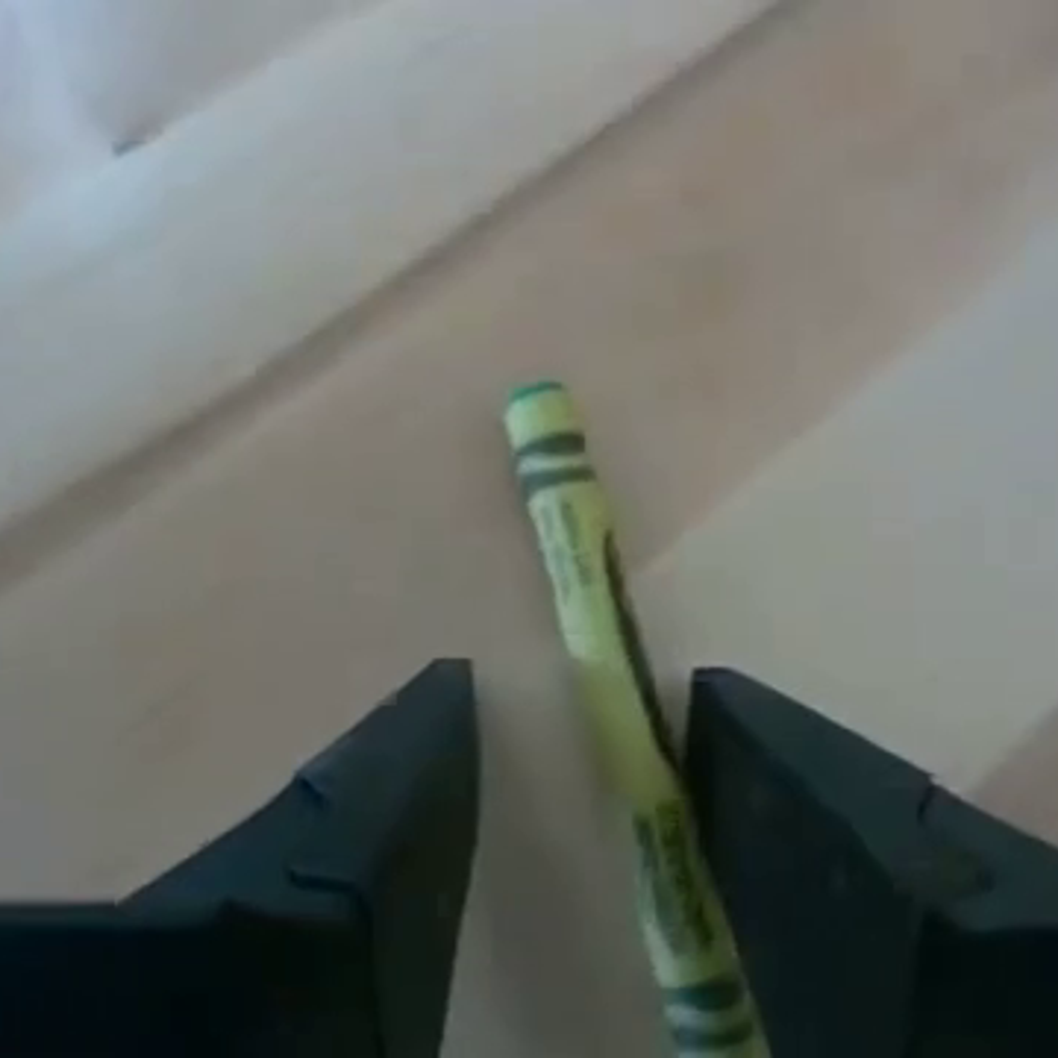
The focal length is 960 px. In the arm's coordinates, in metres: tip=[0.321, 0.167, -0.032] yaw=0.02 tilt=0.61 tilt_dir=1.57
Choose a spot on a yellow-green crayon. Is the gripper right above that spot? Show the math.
Yellow-green crayon: at (586, 621)
Spot straight below the gripper: (587, 703)
Offset right in the image ≈ -0.003 m
Offset up in the image ≈ 0.005 m
Image right, in the arm's axes = (cos(yaw), sin(yaw)) = (cos(0.02), sin(0.02)) = (1.000, 0.020)
Image up, in the arm's axes = (-sin(yaw), cos(yaw)) = (-0.020, 1.000)
Move = offset right × image right + offset up × image up = -0.003 × (1.000, 0.020) + 0.005 × (-0.020, 1.000) = (-0.003, 0.005) m
Goal = tip + move = (0.321, 0.167) + (-0.003, 0.005) = (0.318, 0.172) m
Distance to move = √((-0.003)² + 0.005²) = 0.006 m
Lined up (within 0.02 m)? 0.006 < 0.02, so yes
